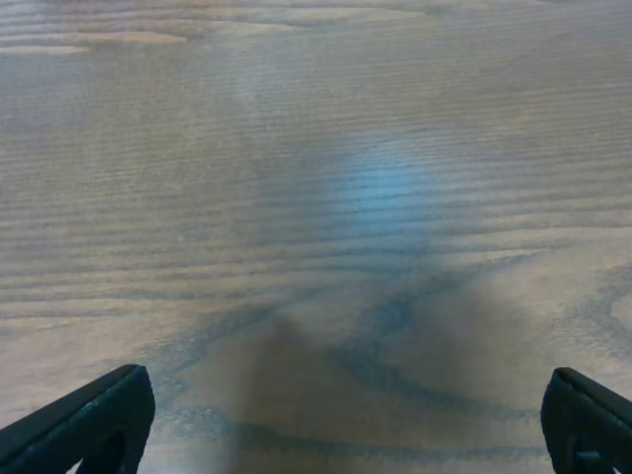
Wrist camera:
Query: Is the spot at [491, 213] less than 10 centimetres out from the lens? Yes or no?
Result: No
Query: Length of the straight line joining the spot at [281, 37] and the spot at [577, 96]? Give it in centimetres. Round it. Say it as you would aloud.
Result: Nineteen centimetres
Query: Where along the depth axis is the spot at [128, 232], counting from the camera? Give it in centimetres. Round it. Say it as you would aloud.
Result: Twenty-two centimetres
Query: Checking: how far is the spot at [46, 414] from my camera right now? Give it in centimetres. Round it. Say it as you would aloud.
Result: Seven centimetres
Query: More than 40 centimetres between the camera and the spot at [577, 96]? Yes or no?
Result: No
